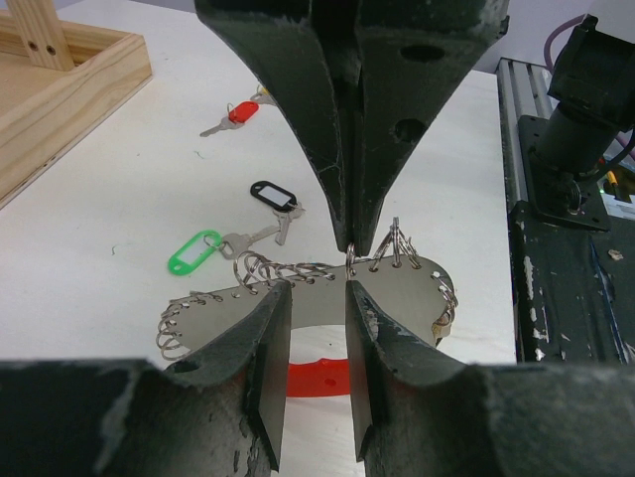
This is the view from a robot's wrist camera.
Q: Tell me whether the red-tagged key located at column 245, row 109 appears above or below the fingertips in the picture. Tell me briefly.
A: In the picture, the red-tagged key located at column 245, row 109 is above the fingertips.
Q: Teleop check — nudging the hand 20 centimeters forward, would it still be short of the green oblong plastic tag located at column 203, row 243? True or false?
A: False
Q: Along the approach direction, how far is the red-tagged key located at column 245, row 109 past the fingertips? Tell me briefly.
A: About 32.1 centimeters.
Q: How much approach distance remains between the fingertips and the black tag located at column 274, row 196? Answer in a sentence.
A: The black tag located at column 274, row 196 is 17.2 centimeters ahead.
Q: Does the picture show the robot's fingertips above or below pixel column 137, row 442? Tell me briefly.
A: In the picture, the robot's fingertips are above pixel column 137, row 442.
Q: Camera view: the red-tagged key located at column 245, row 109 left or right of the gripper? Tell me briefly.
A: Going by the photo, left.
